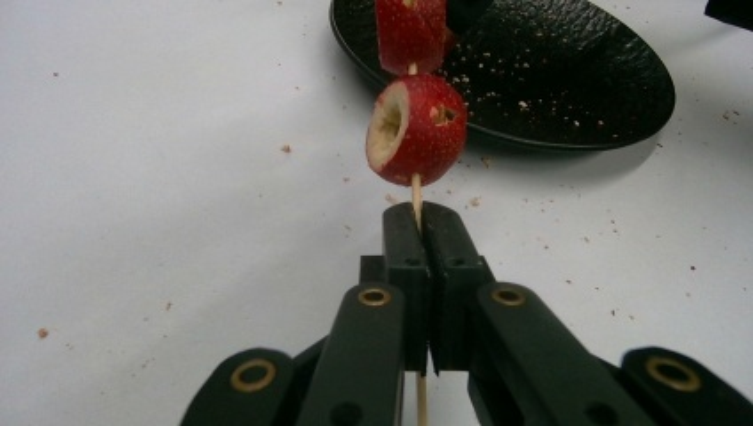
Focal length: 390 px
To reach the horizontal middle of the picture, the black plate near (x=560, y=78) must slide left.
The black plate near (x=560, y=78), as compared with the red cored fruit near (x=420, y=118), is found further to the right in the image.
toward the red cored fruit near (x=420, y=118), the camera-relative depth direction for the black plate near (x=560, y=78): closer
